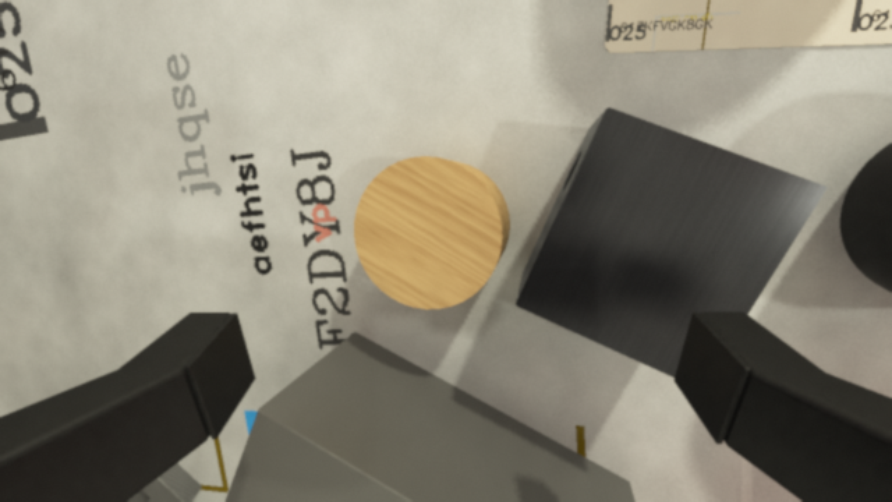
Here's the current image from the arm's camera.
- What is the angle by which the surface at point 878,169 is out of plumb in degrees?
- 8°
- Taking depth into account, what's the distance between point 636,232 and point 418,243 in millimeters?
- 66mm
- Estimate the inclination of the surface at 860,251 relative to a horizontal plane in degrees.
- 82°
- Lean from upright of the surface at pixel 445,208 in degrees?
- 90°
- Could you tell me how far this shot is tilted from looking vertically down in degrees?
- 16°
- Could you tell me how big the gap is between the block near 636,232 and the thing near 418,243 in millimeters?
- 10mm
